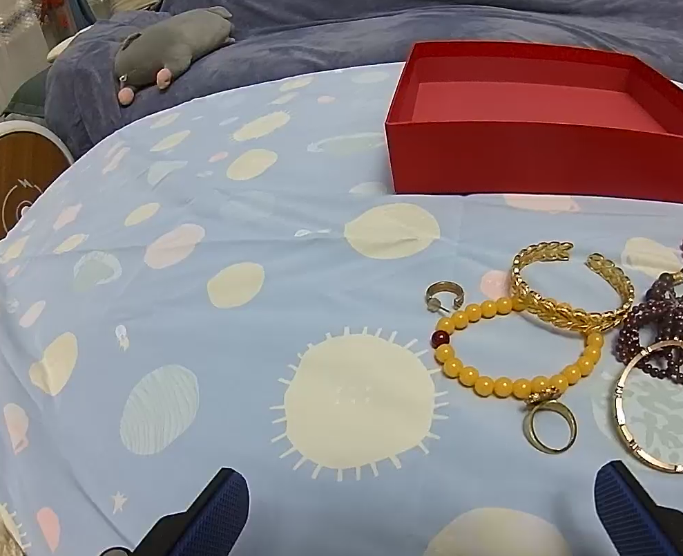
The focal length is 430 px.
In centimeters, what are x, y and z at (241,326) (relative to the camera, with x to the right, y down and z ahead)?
(-5.0, 2.3, 20.5)

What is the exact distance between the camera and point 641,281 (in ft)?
0.564

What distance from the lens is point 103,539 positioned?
13.5cm

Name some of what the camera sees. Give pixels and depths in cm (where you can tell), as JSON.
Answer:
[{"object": "orange bead bracelet", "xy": [514, 347]}, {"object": "empty red box", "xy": [563, 129], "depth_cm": 20.4}, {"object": "grey plush toy", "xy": [169, 50], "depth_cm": 99.0}, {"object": "gold ring", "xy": [550, 428]}, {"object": "thin gold bangle", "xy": [678, 406]}, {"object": "gold cuff", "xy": [570, 295], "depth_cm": 17.6}]

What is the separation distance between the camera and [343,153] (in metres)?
0.322

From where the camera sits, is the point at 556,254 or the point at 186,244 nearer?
the point at 556,254

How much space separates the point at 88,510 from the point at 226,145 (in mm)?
337

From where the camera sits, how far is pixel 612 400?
13.3 cm

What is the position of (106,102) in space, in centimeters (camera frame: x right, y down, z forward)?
(-68.8, -51.8, 101.2)

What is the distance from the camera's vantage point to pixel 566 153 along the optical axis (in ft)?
0.701

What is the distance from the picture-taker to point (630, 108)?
1.080 feet

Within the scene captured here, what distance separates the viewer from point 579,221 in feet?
0.697

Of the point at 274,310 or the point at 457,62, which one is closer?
the point at 274,310

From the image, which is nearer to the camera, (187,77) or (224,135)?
(224,135)

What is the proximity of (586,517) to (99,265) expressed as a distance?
339 mm

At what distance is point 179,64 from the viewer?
100.5 cm

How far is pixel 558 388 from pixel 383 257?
11.1 centimetres

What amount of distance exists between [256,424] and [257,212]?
0.159 meters
